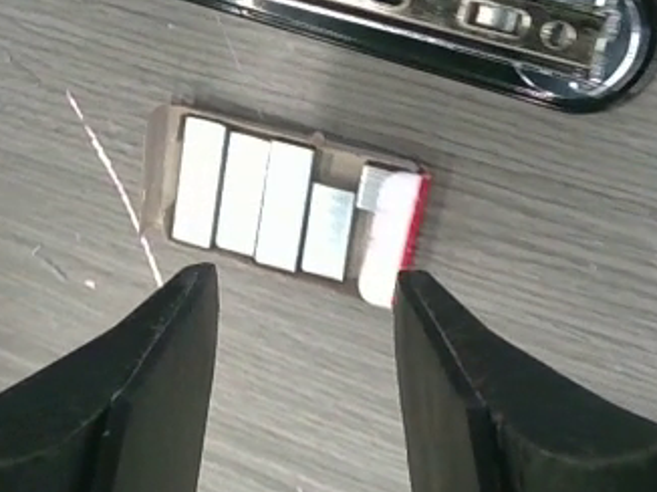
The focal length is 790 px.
deeper object, the spot at (x=158, y=466) vs the spot at (x=389, y=117): The spot at (x=389, y=117).
